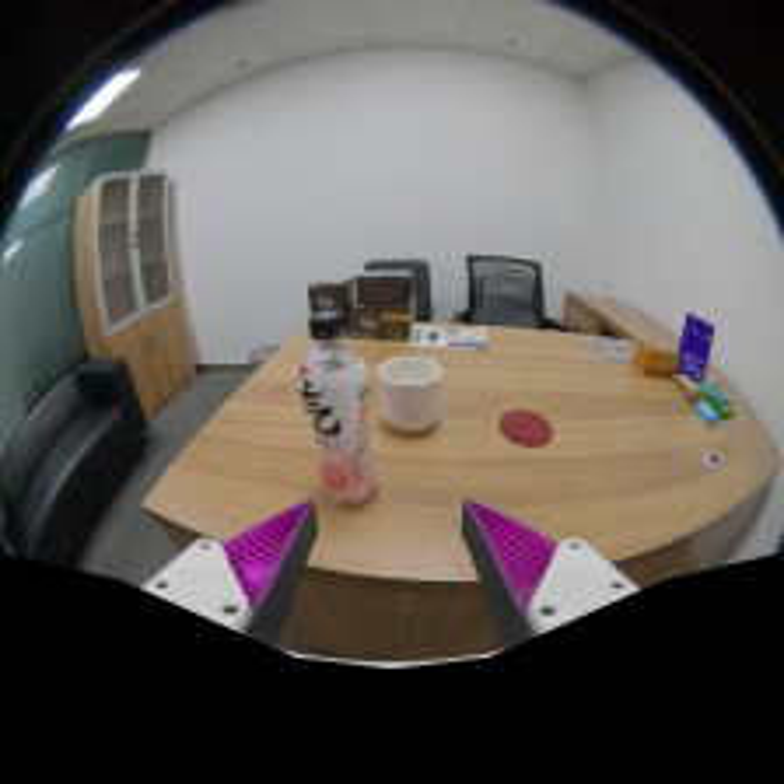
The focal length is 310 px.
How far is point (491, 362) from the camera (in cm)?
65.0
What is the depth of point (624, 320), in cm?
103.3
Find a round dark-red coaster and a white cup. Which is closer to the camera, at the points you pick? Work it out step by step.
Round dark-red coaster: pixel (526, 428), depth ≈ 43.9 cm
White cup: pixel (411, 386), depth ≈ 39.0 cm
Comparison: 39.0 < 43.9
Answer: white cup
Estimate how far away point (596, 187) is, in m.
1.339
